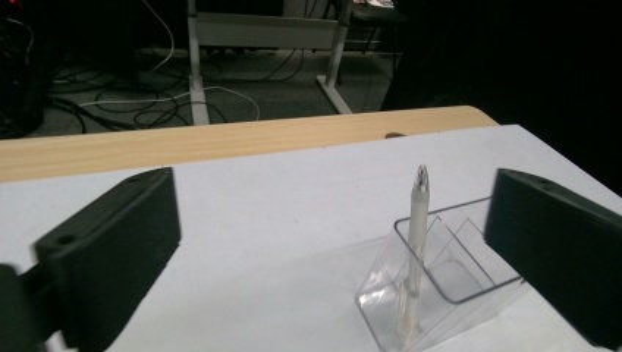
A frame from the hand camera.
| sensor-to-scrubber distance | Scrubber not visible |
